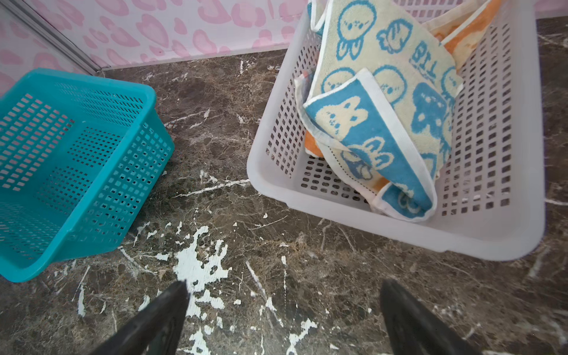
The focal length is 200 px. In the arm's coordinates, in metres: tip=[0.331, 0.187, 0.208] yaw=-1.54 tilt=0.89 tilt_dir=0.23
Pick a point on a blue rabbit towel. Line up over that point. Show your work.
Blue rabbit towel: at (383, 48)
Going straight down, the gripper lands at: (316, 276)
Offset right in the image ≈ 0.108 m
Offset up in the image ≈ 0.240 m
Image right, in the arm's axes = (cos(yaw), sin(yaw)) = (cos(-1.54), sin(-1.54)) = (0.031, -1.000)
Image up, in the arm's axes = (-sin(yaw), cos(yaw)) = (1.000, 0.031)
Move = offset right × image right + offset up × image up = 0.108 × (0.031, -1.000) + 0.240 × (1.000, 0.031) = (0.243, -0.101) m
Goal = tip + move = (0.331, 0.187) + (0.243, -0.101) = (0.574, 0.086) m
Distance to move = √(0.243² + (-0.101)²) = 0.263 m
Lined up to begin with (within 0.02 m)? 0.263 ≥ 0.02, so no
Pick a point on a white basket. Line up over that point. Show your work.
White basket: at (486, 222)
Going straight down, the gripper lands at: (316, 276)
Offset right in the image ≈ 0.167 m
Offset up in the image ≈ 0.045 m
Image right, in the arm's axes = (cos(yaw), sin(yaw)) = (cos(-1.54), sin(-1.54)) = (0.031, -1.000)
Image up, in the arm's axes = (-sin(yaw), cos(yaw)) = (1.000, 0.031)
Move = offset right × image right + offset up × image up = 0.167 × (0.031, -1.000) + 0.045 × (1.000, 0.031) = (0.050, -0.166) m
Goal = tip + move = (0.331, 0.187) + (0.050, -0.166) = (0.381, 0.021) m
Distance to move = √(0.050² + (-0.166)²) = 0.173 m
Lined up to begin with (within 0.02 m)? 0.173 ≥ 0.02, so no
